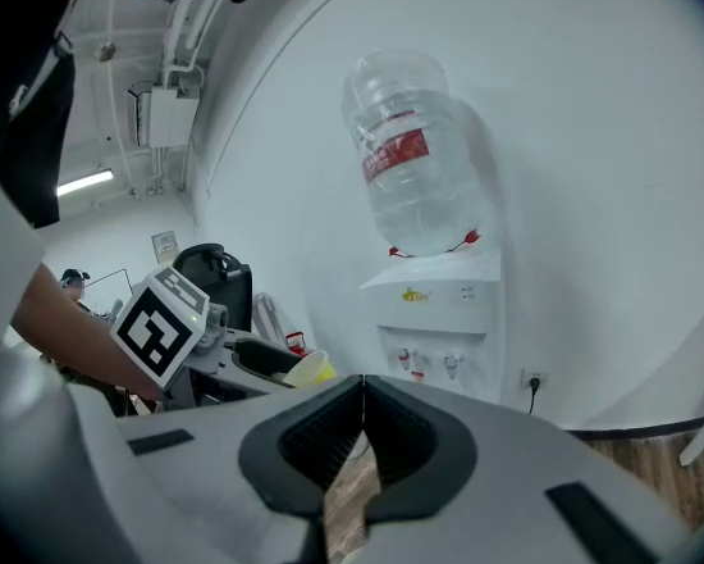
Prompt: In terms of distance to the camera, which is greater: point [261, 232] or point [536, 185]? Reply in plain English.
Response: Of point [261, 232] and point [536, 185], the one sitting further away is point [261, 232].

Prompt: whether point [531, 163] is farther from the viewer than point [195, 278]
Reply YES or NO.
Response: NO

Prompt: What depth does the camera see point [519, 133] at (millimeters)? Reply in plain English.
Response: The distance from the camera to point [519, 133] is 289 millimeters.

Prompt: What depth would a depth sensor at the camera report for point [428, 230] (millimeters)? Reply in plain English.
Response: The distance from the camera to point [428, 230] comes out to 359 millimeters.

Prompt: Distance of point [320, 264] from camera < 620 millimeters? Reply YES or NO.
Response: NO

